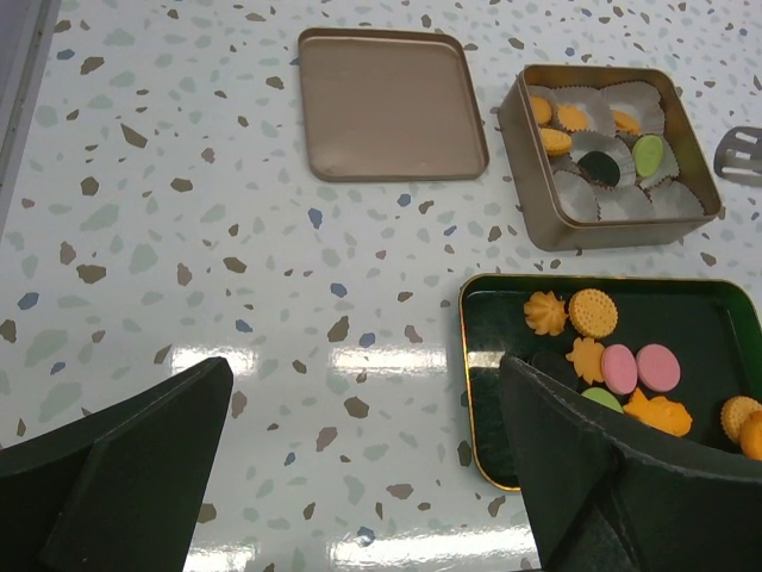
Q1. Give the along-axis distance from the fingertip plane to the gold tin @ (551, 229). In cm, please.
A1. 25.1

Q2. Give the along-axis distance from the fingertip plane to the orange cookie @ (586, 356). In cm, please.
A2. 14.9

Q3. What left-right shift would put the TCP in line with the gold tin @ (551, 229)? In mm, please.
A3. 163 right

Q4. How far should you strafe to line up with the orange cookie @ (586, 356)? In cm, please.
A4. 18.6 right

